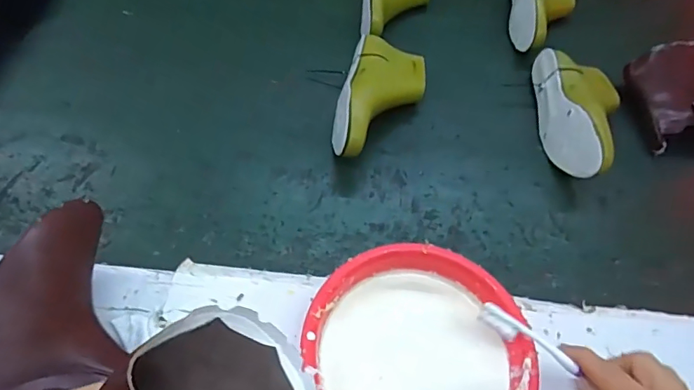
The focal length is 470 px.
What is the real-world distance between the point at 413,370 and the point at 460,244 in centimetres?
20.0

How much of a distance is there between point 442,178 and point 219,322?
0.429m

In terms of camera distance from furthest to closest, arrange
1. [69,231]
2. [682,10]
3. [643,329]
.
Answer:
[682,10] > [643,329] > [69,231]

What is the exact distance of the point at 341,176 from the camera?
24.61 inches

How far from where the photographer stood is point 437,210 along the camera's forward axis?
0.601 m

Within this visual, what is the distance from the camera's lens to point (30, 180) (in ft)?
1.946

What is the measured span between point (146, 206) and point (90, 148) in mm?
131

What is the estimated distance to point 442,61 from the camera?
2.560ft

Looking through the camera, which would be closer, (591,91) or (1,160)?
(1,160)

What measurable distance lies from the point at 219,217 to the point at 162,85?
0.271 m

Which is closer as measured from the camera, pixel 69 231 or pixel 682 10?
pixel 69 231

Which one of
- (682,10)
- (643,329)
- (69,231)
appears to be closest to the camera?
(69,231)

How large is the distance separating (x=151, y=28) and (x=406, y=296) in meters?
0.652

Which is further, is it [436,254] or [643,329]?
[643,329]

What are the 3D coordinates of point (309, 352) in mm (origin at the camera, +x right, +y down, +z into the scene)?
(-31, 129, 388)

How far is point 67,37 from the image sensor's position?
77.8cm

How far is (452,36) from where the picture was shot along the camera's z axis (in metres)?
0.826

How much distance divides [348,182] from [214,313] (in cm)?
37.4

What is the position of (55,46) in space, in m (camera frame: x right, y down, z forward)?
(-0.470, -0.239, 0.763)

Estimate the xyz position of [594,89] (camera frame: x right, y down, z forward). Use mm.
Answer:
(360, -153, 689)

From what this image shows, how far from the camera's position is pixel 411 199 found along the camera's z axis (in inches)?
24.09

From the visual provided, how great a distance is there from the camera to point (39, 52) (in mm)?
754

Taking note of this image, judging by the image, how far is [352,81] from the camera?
642 millimetres
